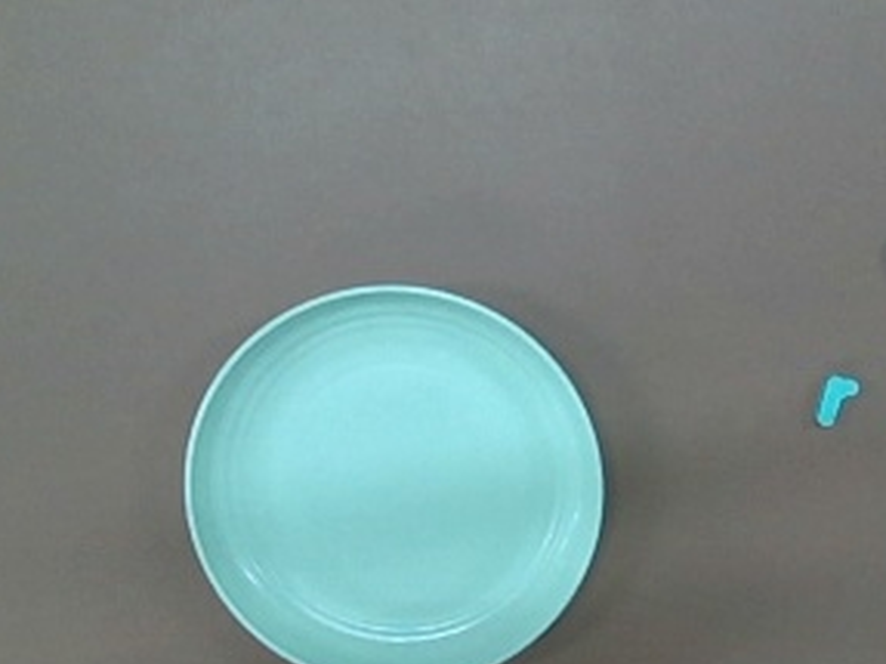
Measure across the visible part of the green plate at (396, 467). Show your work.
Real size ≈ 19.8 cm
Opposite edges: (186, 487), (603, 487)
Apparent size = 603 − 186 = 417 px
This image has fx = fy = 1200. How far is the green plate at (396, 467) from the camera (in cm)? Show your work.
Distance = focal length × real size / apparent size = 1200 × 19.8 / 417 = 57.0 cm
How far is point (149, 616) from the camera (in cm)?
60.3
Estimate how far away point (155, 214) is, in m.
0.563
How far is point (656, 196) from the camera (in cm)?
57.0
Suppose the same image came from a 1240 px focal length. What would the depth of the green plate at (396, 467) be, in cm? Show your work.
Distance = focal length × real size / apparent size = 1240 × 19.8 / 417 = 58.9 cm
